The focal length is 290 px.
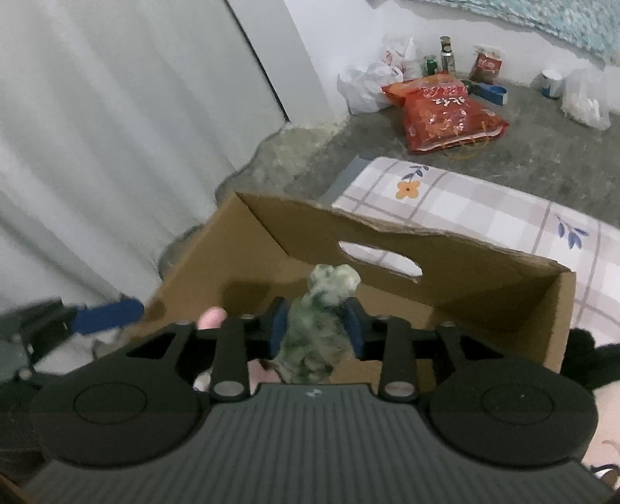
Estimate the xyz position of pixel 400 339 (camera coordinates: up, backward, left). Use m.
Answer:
(-0.030, -0.080, -0.025)

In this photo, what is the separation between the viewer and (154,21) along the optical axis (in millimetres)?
684

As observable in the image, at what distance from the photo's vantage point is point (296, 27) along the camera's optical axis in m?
0.841

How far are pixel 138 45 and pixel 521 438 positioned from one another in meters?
1.149

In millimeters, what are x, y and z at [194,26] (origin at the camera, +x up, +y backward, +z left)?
(802, -811, 458)

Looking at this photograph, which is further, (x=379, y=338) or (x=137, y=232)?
(x=137, y=232)

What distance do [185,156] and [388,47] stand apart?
99.3 cm

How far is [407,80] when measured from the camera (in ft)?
3.487

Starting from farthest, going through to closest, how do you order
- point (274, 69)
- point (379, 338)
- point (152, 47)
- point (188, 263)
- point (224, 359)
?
point (274, 69), point (152, 47), point (188, 263), point (379, 338), point (224, 359)

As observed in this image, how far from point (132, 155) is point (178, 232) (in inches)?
15.25

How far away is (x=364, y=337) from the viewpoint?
0.304 feet

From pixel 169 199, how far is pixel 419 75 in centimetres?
117.1

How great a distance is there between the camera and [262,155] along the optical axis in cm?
128.6

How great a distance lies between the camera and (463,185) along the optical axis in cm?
33.1

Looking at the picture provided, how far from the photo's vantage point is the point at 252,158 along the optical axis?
50.66 inches

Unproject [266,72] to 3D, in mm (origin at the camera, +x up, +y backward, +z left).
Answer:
(735, -1130, 218)

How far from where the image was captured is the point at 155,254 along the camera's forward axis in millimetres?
1047

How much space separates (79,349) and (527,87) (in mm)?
2214

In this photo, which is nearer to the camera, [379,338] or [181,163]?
[379,338]

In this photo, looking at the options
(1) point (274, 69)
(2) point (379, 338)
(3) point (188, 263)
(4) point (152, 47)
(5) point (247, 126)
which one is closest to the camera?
(2) point (379, 338)

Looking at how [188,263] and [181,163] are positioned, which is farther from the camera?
[181,163]

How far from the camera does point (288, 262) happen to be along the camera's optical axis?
0.322 metres

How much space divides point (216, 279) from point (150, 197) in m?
0.893
